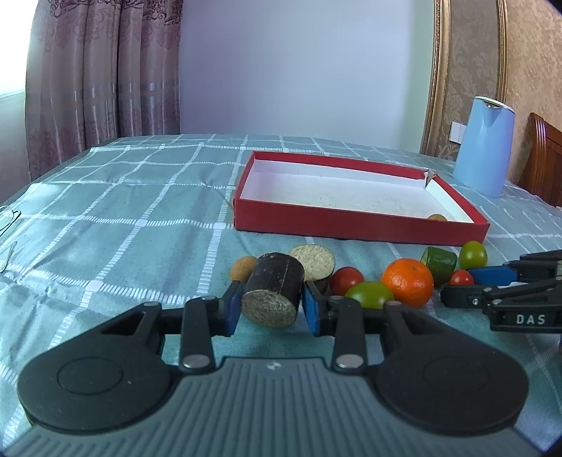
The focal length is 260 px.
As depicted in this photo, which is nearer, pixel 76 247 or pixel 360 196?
pixel 76 247

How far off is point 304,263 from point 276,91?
1.14m

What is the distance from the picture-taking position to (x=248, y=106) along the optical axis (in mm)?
1176

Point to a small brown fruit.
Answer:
(243, 268)

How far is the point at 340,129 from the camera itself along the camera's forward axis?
3.731 feet

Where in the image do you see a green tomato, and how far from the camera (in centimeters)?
[370,294], 15.3 centimeters

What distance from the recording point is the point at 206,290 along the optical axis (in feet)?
0.60

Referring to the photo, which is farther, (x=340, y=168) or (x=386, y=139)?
(x=386, y=139)

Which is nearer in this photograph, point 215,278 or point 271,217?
point 215,278

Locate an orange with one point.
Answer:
(407, 282)

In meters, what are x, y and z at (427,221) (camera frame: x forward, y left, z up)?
(0.241, -0.160, 0.002)

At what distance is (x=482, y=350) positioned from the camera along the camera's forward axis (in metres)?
0.05

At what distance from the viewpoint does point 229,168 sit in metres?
0.42

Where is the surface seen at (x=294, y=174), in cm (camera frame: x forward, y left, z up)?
(40.9, -3.3, 7.6)

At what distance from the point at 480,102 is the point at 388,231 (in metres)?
0.50

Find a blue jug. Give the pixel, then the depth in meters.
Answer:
(485,146), 0.444 meters

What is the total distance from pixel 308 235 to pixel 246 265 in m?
0.09

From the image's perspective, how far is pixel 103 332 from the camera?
68mm

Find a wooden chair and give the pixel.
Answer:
[543, 158]

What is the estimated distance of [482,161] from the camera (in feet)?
1.50

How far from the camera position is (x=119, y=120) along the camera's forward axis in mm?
875

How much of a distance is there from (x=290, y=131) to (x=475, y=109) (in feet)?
2.84
